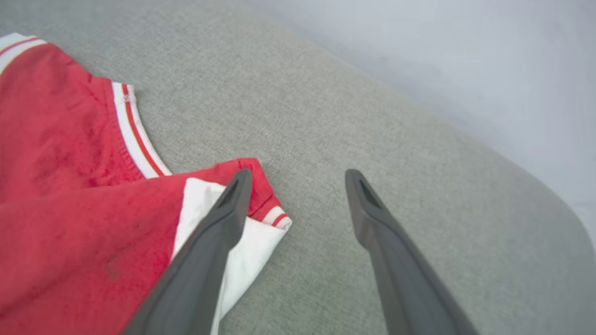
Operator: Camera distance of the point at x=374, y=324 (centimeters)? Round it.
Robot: roughly 17 centimeters
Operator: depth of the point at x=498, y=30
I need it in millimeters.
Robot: roughly 289 millimeters
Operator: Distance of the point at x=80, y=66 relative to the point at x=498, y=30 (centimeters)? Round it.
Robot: roughly 46 centimeters
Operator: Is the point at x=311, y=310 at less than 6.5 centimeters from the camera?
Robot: no
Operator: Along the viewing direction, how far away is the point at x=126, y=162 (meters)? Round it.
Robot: roughly 0.17 meters
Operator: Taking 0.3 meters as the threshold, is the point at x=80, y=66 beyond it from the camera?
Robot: no
